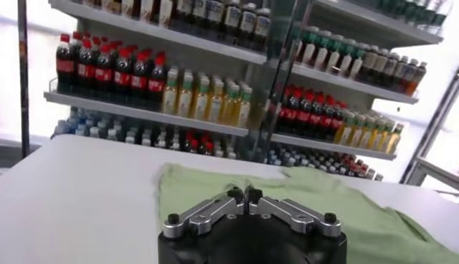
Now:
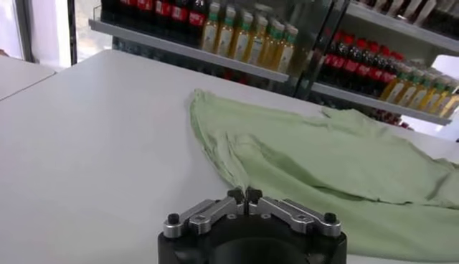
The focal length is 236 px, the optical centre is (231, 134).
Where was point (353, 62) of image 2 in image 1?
[305, 112]
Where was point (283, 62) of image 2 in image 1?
[242, 118]
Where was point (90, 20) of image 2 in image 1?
[46, 93]
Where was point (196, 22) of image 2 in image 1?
[156, 88]
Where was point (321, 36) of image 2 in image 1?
[273, 92]
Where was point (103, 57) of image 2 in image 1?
[54, 149]
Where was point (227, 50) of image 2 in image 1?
[188, 111]
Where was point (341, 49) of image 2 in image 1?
[293, 102]
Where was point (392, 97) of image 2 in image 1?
[344, 140]
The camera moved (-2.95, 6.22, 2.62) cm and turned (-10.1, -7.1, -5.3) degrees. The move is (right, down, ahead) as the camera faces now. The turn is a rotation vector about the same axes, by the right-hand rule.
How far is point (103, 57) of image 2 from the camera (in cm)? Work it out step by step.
Match in image 1: (54, 149)
Lens distortion: small
Without the rotation = (54, 149) rotated by (10.1, 7.1, 5.3) degrees = (96, 94)
Parallax in y = 94 - 57 = 37 px
Pixels from centre = 94 - 134 = -40 px
Depth = (focal length * move down - pixels from centre * move ahead) / parallax = (236 * 6.22 - (-40) * 2.62) / 37 = (1467.92 - (-104.8)) / 37 = 1572.72 / 37 = 42.5 cm
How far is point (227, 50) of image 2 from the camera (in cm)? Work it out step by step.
Match in image 1: (188, 111)
Lens distortion: small
Without the rotation = (188, 111) rotated by (10.1, 7.1, 5.3) degrees = (221, 66)
Parallax in y = 66 - 50 = 16 px
Pixels from centre = 66 - 134 = -68 px
Depth = (focal length * move down - pixels from centre * move ahead) / parallax = (236 * 6.22 - (-68) * 2.62) / 16 = (1467.92 - (-178.16)) / 16 = 1646.08 / 16 = 102.9 cm
